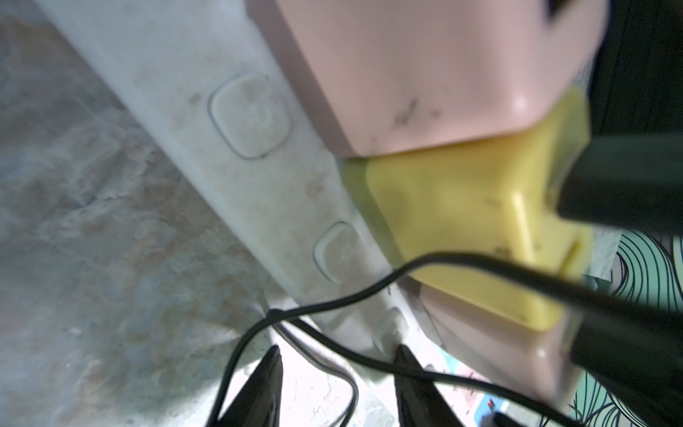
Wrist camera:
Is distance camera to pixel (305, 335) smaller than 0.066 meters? No.
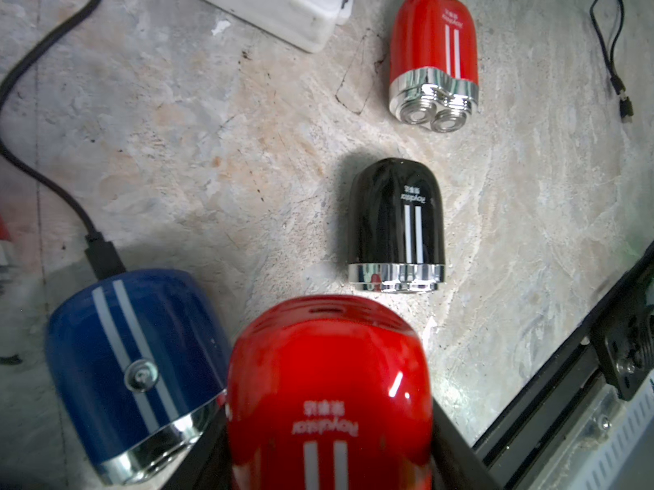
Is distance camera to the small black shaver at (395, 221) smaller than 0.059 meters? No.
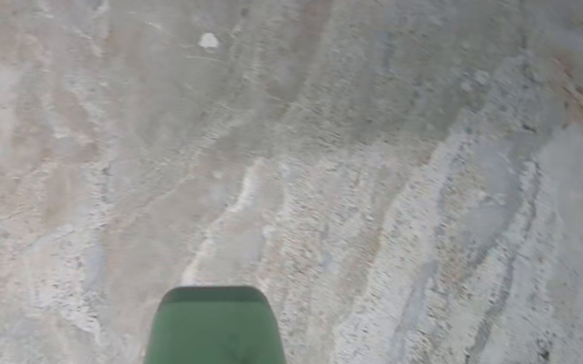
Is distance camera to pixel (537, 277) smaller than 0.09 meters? No.
